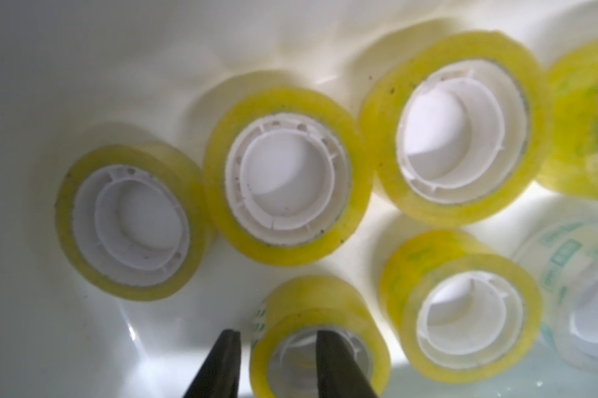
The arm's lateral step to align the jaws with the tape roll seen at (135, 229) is 5 cm to the left.
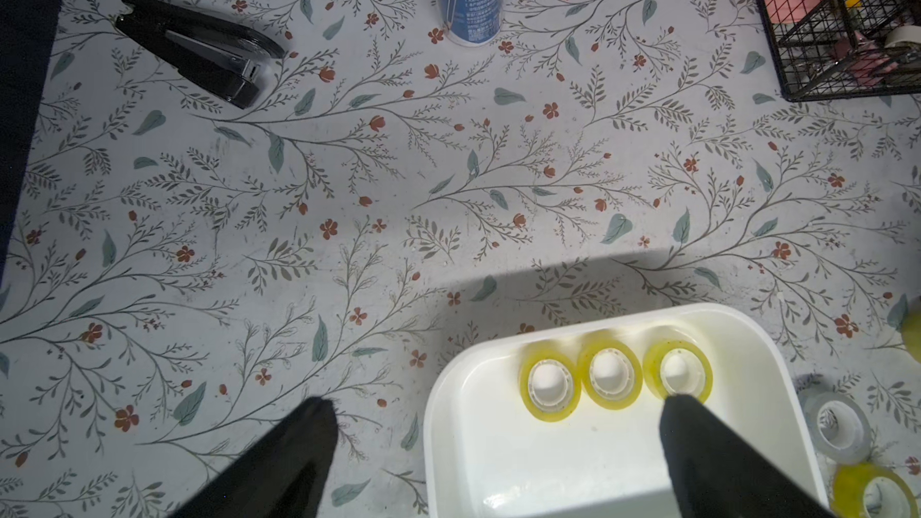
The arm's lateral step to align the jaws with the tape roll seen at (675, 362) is 15 cm to the right.
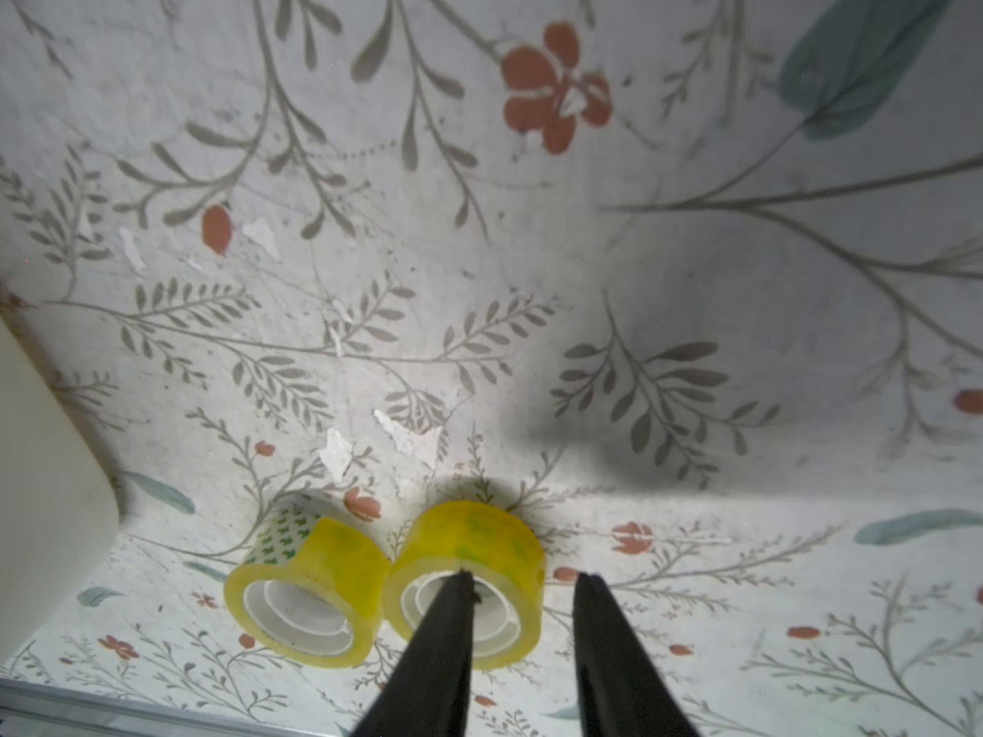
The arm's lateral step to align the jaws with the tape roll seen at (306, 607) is 8 cm to the left.
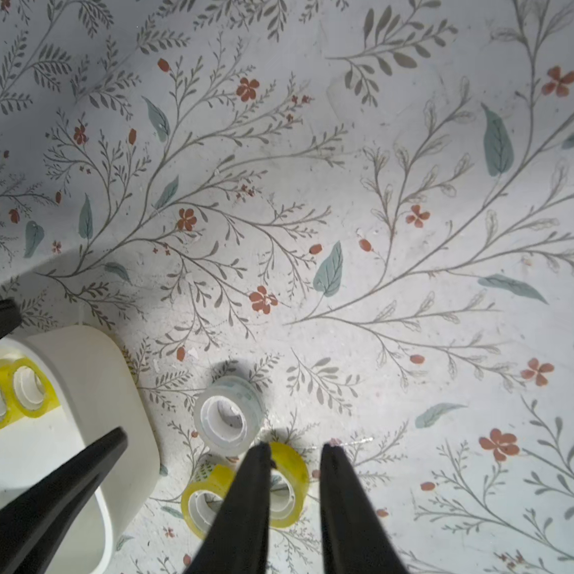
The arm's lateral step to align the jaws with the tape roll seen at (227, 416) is 5 cm to the left.
